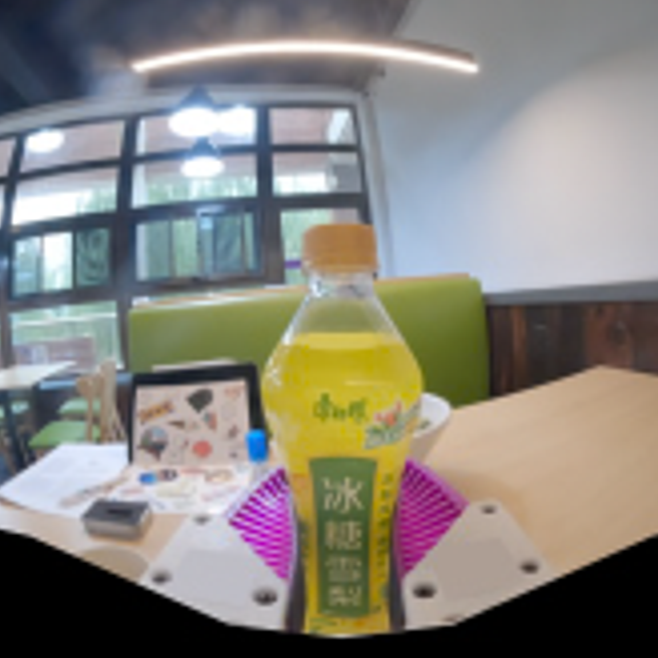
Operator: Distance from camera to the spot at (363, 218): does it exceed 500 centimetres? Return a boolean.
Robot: false
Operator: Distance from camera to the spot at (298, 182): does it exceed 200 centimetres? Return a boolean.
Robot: true
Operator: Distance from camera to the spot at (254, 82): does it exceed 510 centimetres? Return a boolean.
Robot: false
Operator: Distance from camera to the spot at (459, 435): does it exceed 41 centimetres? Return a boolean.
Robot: true
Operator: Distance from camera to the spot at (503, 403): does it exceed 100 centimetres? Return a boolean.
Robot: false
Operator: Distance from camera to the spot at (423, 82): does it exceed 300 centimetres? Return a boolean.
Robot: false
